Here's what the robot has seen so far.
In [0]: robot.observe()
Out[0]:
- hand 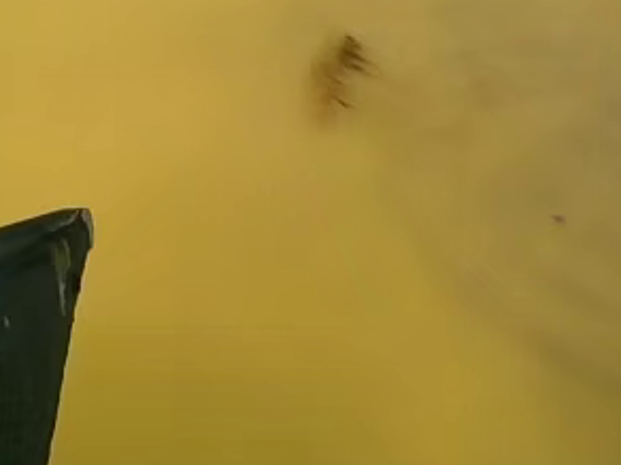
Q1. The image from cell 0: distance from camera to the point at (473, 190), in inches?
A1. 6.5 inches

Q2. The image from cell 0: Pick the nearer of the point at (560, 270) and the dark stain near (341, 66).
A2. the point at (560, 270)

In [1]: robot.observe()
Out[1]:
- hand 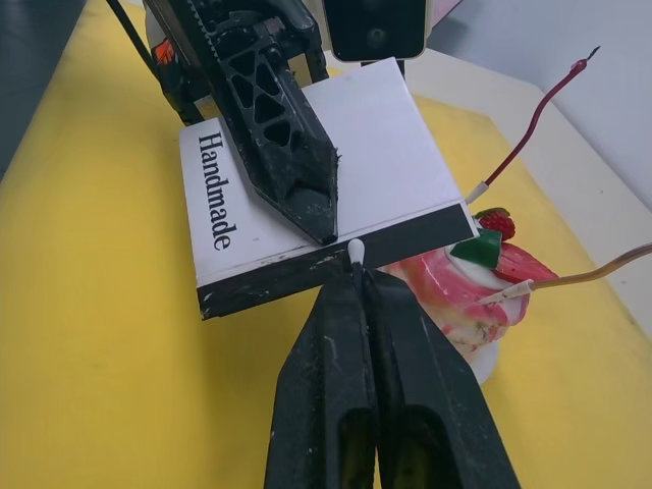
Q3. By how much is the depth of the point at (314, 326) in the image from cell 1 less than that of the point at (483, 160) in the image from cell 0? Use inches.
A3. 3.7 inches

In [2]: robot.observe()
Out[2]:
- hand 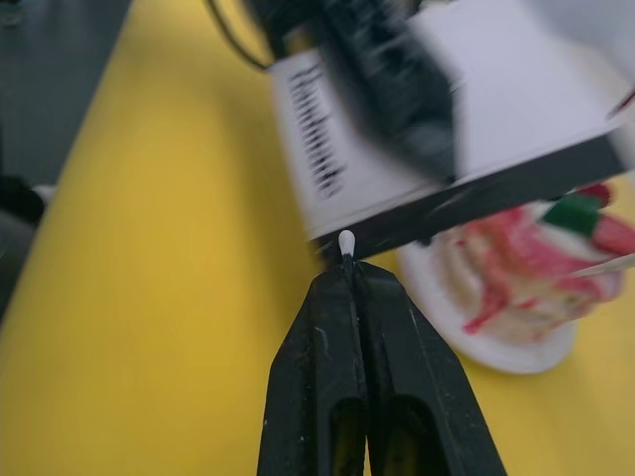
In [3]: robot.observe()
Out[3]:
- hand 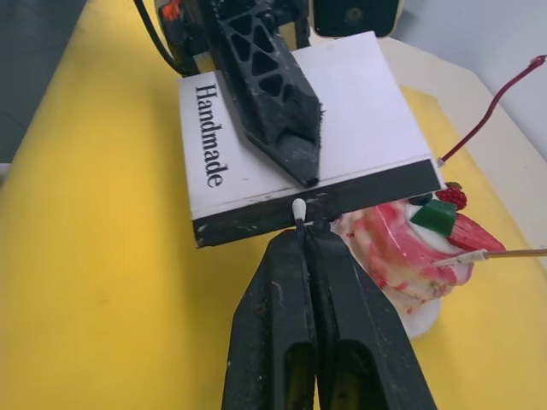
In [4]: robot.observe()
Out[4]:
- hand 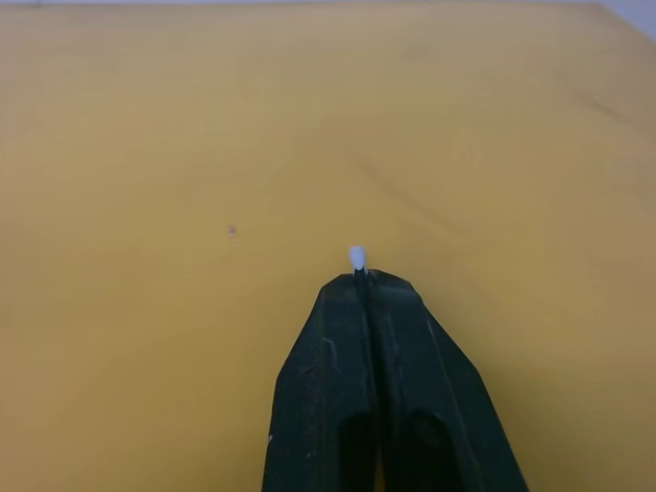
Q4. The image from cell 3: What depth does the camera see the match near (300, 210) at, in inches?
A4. 4.1 inches

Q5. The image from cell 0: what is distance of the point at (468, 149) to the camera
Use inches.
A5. 6.8 inches

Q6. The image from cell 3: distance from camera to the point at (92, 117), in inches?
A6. 9.0 inches

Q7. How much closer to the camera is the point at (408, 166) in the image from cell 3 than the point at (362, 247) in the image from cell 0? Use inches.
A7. 1.6 inches

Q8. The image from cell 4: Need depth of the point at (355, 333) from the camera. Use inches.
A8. 2.8 inches

